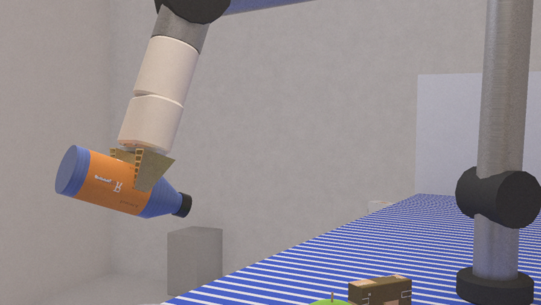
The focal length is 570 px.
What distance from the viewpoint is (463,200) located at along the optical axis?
85.9 centimetres

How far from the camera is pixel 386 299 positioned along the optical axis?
25.28 inches

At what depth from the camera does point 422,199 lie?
1910mm

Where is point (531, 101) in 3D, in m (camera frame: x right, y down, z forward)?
(0.851, -0.167, 1.867)

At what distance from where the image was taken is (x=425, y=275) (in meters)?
0.98

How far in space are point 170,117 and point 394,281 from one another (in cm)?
31.6

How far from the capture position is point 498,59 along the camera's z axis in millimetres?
814

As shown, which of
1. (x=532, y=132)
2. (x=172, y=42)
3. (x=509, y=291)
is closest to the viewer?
(x=172, y=42)

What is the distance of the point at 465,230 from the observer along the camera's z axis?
4.509ft

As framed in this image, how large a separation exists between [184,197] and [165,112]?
0.376 feet

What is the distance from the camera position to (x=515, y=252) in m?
0.83

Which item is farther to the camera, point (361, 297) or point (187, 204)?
point (187, 204)

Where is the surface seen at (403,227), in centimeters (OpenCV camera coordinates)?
(32.9, 18.4, 141.2)

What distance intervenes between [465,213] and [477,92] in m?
1.19

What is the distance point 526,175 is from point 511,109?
0.10 meters

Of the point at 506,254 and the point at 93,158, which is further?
the point at 506,254

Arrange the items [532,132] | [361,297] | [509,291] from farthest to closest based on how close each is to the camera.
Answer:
[532,132]
[509,291]
[361,297]

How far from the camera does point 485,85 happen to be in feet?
2.73

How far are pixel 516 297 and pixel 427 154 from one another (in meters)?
1.27

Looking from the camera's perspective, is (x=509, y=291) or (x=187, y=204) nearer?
(x=187, y=204)

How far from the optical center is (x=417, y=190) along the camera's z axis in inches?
81.13

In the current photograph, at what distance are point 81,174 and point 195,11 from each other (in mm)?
230

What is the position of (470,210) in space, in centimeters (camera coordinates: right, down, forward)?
(29.9, 8.6, 85.3)
